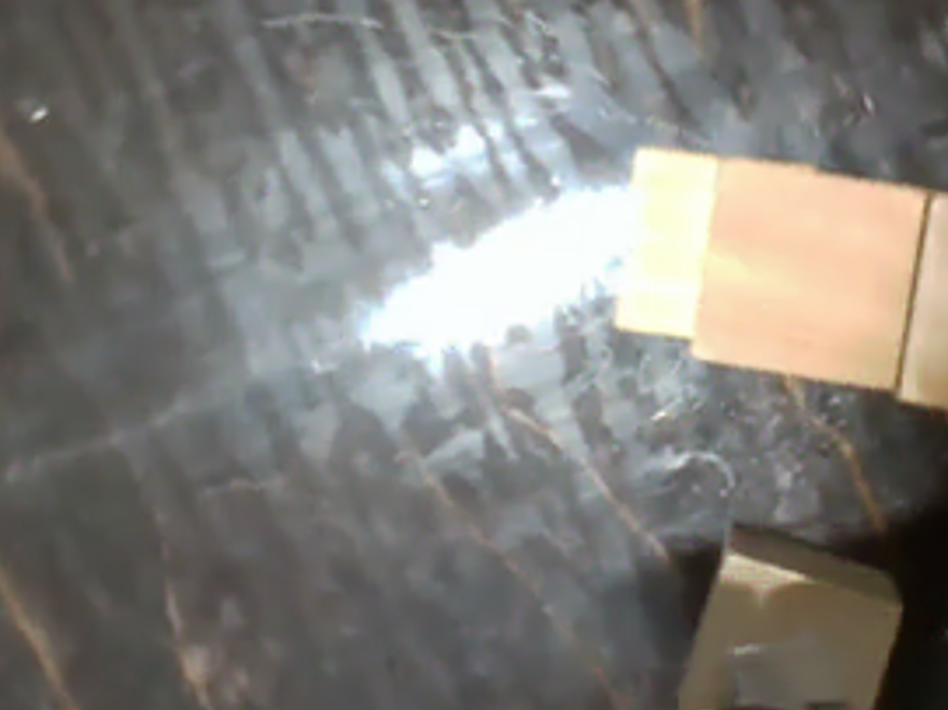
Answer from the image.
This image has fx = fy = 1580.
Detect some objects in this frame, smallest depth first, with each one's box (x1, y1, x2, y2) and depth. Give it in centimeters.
1. wooden block: [693, 161, 931, 392]; 22.5 cm
2. wooden block: [616, 147, 721, 339]; 25.5 cm

